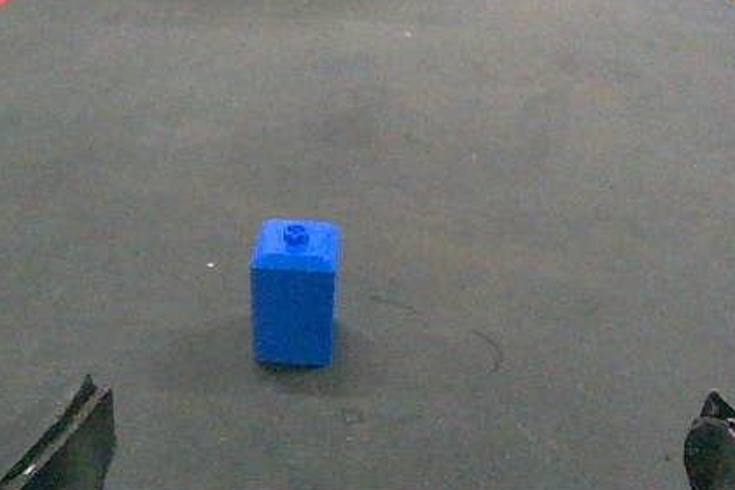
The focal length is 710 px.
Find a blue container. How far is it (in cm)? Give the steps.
Position in the image: (294, 251)
Opposite edges: (288, 362), (296, 221)
Apparent size = sqrt((296 - 288)**2 + (362 - 221)**2) = 141 px
Physical size ~ 8.0 cm
Depth = focal length * physical size / apparent size = 710 * 8.0 / 141 = 40.3 cm
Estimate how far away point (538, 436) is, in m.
0.363
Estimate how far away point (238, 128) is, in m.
0.687
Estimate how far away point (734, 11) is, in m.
1.227
